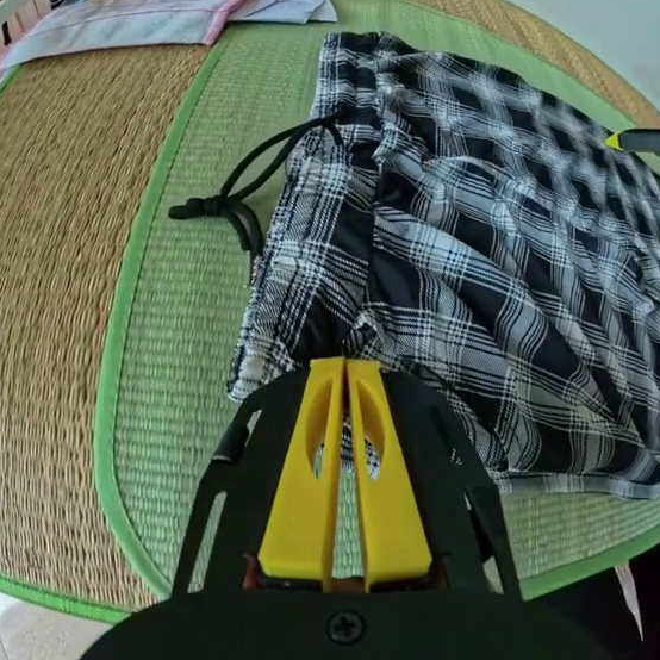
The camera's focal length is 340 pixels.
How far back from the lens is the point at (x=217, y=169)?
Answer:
About 21.8 cm from the camera.
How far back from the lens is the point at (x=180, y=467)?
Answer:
About 15.9 cm from the camera.
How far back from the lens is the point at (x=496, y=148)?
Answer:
About 27.5 cm from the camera.
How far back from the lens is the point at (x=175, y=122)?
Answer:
About 22.7 cm from the camera.
